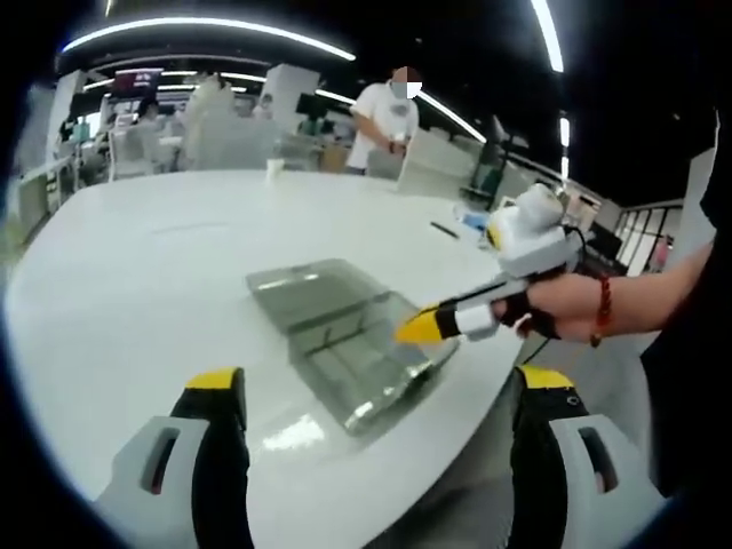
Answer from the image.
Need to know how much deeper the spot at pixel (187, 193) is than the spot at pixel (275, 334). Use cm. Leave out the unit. 28.2
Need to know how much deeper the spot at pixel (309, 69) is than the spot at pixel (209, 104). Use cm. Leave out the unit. 251.9
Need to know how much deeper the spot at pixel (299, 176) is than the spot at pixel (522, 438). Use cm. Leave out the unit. 95.3
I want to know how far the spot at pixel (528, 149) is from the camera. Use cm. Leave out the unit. 416.4
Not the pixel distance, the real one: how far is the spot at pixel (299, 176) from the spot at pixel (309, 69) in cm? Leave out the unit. 500.1
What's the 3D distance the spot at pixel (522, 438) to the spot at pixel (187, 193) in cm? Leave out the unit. 83.6
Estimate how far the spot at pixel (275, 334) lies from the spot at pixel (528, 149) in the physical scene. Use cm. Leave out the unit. 590.6
